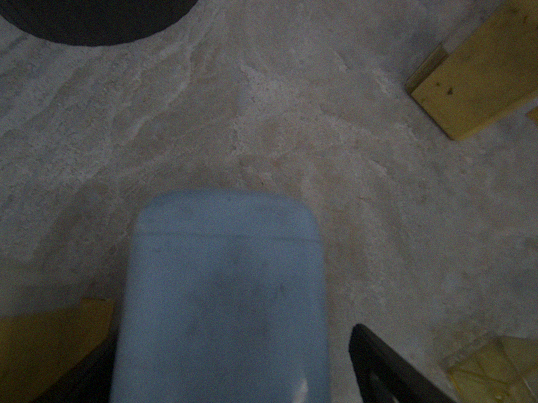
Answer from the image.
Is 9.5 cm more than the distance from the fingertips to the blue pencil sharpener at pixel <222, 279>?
Yes.
